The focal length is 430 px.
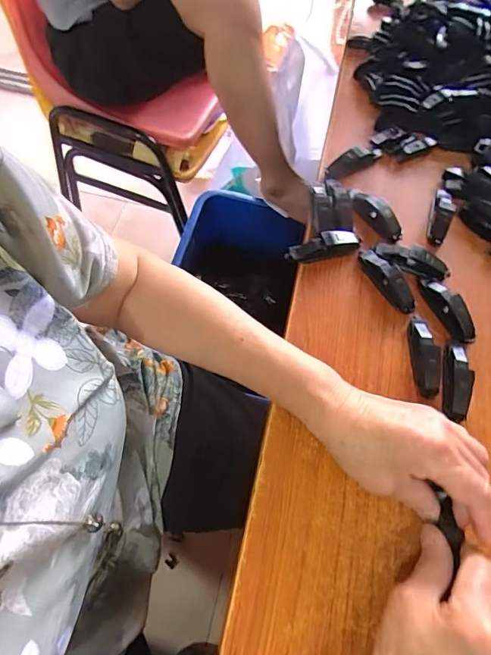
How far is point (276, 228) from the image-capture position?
873 mm

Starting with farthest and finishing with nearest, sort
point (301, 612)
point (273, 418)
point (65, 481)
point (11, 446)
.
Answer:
point (273, 418) → point (301, 612) → point (65, 481) → point (11, 446)

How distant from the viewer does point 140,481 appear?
0.410 metres

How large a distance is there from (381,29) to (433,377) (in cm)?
53.5

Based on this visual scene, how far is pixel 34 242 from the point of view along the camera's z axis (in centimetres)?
25.4

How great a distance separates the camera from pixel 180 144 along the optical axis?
2.635 feet

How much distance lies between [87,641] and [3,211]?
364mm

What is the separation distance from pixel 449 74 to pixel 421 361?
40.0 centimetres

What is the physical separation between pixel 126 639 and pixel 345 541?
0.240 meters

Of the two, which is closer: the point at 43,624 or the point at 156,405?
the point at 43,624

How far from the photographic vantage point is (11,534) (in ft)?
0.708

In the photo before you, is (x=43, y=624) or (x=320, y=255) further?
(x=320, y=255)

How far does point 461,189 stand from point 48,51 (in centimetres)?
72.1

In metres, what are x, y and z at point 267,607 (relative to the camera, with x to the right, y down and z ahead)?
(0.016, 0.203, 0.312)

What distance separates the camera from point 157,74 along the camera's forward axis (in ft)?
2.261

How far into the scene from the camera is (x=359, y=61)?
23.56 inches

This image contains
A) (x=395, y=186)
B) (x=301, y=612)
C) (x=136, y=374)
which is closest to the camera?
(x=301, y=612)

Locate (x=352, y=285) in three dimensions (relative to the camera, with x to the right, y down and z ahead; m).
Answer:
(0.110, -0.043, 0.441)

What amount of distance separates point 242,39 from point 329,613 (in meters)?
0.635

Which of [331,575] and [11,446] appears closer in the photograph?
[11,446]

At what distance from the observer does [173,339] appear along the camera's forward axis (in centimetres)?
37.7

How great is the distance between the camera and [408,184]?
1.721 feet

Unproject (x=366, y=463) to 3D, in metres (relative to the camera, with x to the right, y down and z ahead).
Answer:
(0.088, 0.099, 0.313)
